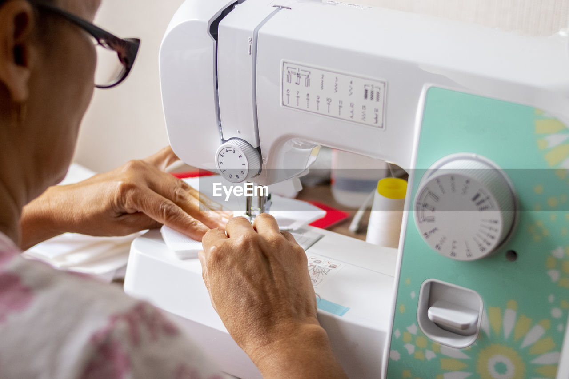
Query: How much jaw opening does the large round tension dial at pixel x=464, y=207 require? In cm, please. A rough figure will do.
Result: 5
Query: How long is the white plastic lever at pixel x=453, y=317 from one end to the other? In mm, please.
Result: 26
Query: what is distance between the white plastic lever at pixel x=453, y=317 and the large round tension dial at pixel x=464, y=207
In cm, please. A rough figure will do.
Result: 6
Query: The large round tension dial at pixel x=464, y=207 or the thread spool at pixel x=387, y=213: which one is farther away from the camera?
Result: thread spool
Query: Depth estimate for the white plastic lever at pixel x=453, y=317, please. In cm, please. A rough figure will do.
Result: 41
